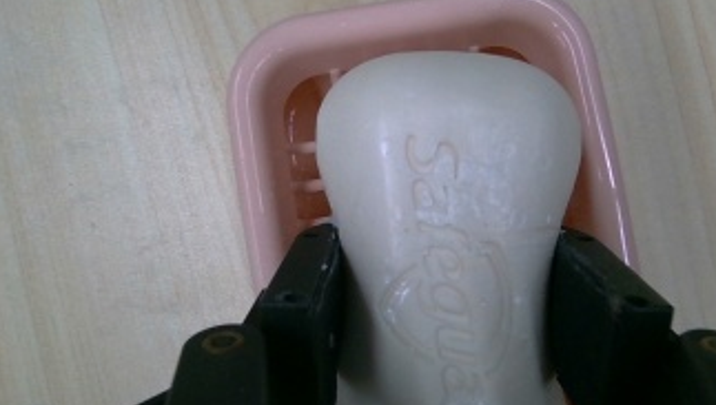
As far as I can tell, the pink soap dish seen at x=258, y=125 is 4.3 in from the camera.
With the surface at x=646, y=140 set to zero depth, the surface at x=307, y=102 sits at -1.0 in.
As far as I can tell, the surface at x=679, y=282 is 5.3 in from the camera.
